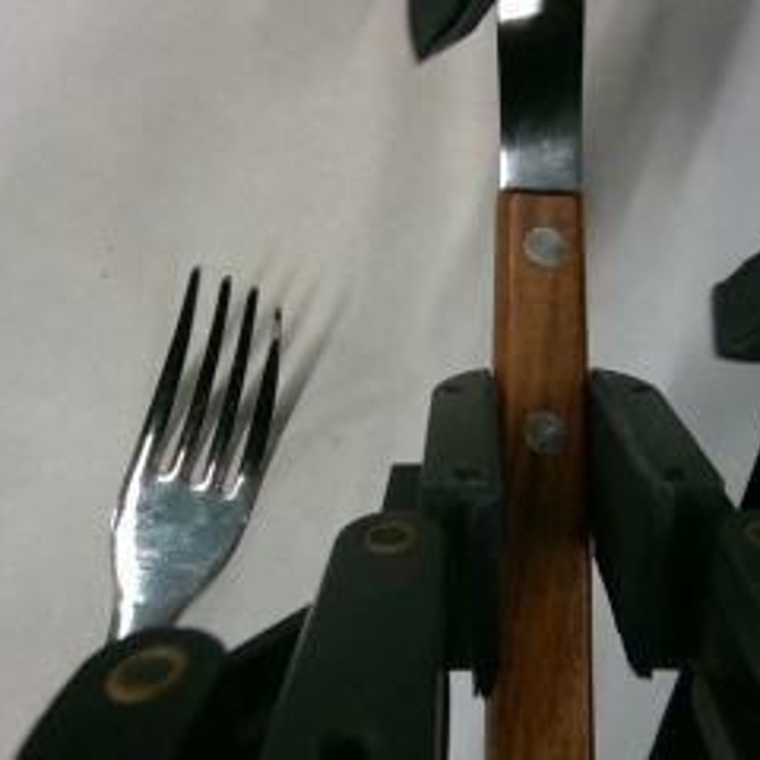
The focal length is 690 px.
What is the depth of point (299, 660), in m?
0.052
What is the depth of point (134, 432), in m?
0.134
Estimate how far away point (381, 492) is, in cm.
14.2
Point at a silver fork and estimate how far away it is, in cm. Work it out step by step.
Position in the image: (178, 517)
Opposite edges: (138, 449), (259, 487)
Size in pixels = √((259 - 138)² + (487 - 449)²) = 127 px
Real size ≈ 2.4 cm
Distance = focal length × real size / size in pixels = 690 × 2.4 / 127 = 13.0 cm
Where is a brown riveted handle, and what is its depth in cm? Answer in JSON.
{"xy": [543, 691], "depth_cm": 8.5}
